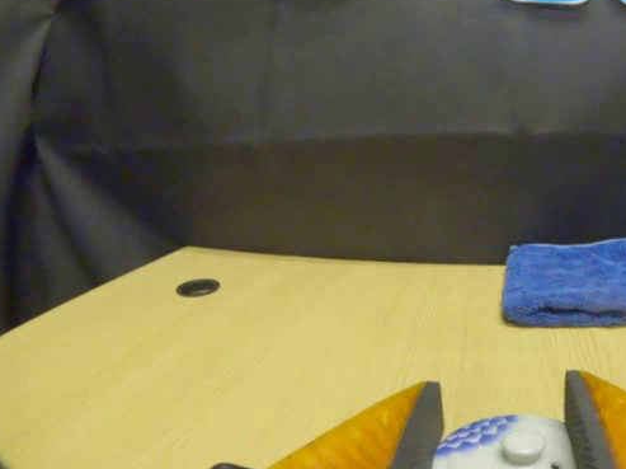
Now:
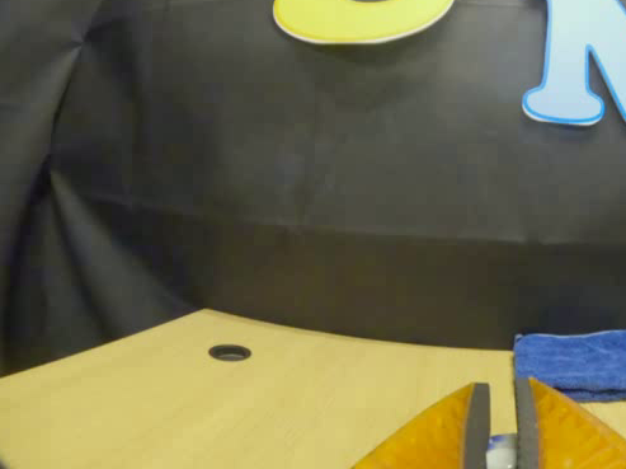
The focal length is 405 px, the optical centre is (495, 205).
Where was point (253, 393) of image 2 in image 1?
[214, 327]
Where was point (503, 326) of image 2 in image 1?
[496, 237]
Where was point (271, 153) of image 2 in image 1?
[232, 71]
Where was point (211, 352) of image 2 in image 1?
[180, 289]
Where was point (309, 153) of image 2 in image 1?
[269, 64]
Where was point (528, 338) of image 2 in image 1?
[523, 249]
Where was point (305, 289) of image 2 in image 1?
[278, 211]
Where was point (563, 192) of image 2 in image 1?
[552, 80]
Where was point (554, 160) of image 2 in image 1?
[539, 45]
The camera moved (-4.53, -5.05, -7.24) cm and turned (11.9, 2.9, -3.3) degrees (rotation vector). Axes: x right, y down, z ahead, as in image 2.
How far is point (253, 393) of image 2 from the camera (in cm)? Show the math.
Match in image 1: (214, 327)
Lens distortion: too large to triangulate
Depth ≈ 34.3 cm
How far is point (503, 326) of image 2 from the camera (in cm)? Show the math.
Match in image 1: (496, 237)
Lens distortion: too large to triangulate
Depth ≈ 58.9 cm
